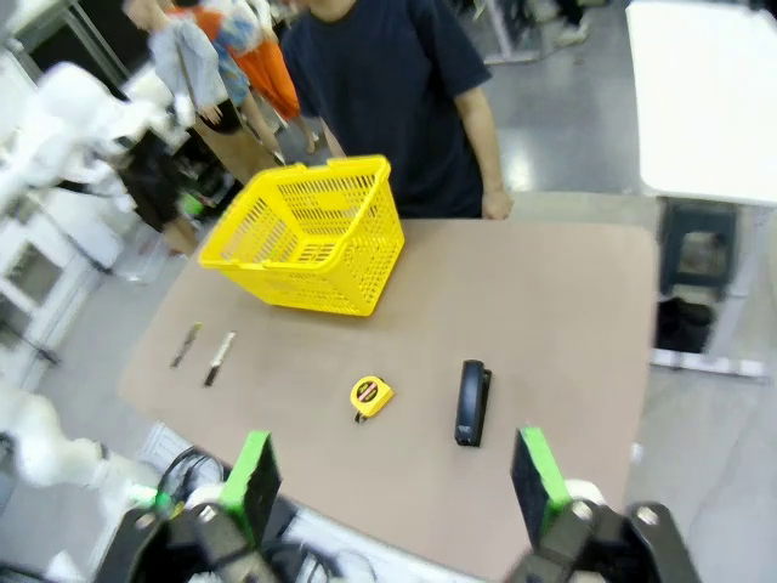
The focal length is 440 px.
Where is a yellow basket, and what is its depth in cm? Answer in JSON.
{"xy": [311, 239], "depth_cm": 100.4}
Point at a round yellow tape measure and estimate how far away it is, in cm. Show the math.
Pixel: (370, 394)
Edge pixels: (356, 409), (384, 381)
Span in the image = sqrt((384 - 356)^2 + (409 - 381)^2) = 40 px
Actual span ≈ 6.1 cm
Depth = focal length * actual span / span in the image = 440 * 6.1 / 40 = 67.1 cm
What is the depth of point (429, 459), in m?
0.600
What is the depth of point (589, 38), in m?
2.851
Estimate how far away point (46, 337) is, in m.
3.166
